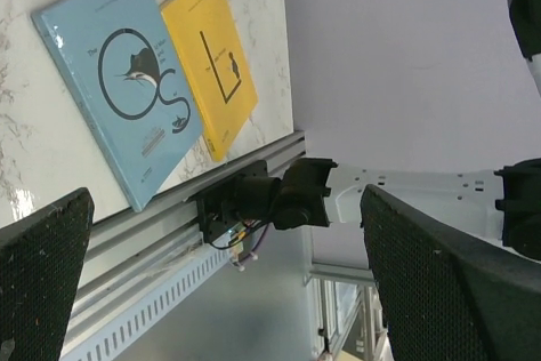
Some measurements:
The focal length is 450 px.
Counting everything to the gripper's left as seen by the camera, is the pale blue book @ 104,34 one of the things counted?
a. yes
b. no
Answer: a.
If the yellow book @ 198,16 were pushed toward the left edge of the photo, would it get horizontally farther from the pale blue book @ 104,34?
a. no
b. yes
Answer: a.
